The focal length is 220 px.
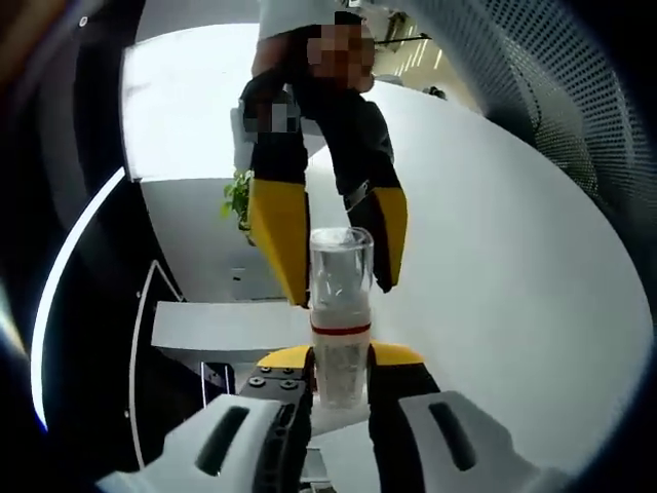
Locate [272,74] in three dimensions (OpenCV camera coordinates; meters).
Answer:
(-0.030, -0.085, 0.079)

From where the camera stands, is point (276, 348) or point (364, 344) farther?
point (276, 348)

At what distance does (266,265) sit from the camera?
3.434 meters

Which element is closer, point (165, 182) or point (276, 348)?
point (165, 182)

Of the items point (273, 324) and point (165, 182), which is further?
point (273, 324)

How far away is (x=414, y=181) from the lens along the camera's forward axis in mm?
234

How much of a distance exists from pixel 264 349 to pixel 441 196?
2.942 metres

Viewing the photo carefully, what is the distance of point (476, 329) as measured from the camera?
151 mm

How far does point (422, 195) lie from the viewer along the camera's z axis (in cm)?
22.3

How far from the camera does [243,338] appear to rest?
257.5 cm

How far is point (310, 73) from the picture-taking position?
89 mm

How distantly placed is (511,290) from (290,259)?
163 millimetres

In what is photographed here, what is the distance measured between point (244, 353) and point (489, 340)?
3093 millimetres

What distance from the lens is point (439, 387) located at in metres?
0.180

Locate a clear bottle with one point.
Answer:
(339,308)

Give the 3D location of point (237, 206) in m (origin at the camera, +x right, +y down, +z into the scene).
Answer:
(-0.425, -0.176, 0.895)

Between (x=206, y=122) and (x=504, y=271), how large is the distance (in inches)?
101.29

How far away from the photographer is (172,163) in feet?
6.349
